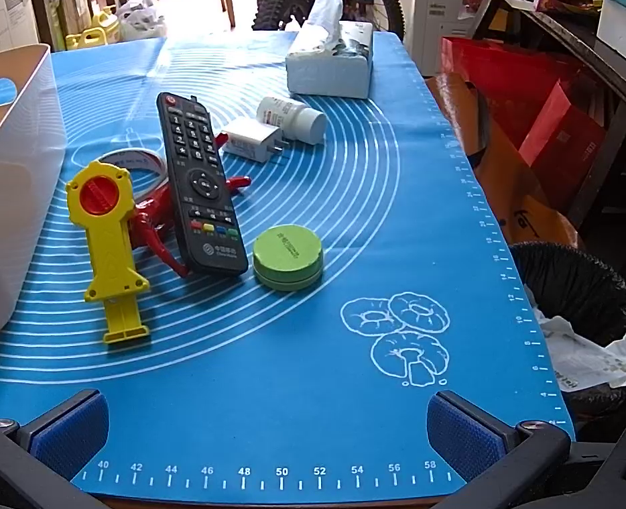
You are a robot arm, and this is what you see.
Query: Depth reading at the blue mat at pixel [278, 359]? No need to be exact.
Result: approximately 0.29 m
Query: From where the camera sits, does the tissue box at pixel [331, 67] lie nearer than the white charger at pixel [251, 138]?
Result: no
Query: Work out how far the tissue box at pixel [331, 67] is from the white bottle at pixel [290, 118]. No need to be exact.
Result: approximately 0.11 m
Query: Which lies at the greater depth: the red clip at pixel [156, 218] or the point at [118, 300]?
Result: the red clip at pixel [156, 218]
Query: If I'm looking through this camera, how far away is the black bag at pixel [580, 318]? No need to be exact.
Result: approximately 0.63 m
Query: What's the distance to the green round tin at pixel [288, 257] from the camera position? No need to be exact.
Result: approximately 0.33 m
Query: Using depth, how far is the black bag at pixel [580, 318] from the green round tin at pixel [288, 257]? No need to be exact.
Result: approximately 0.51 m
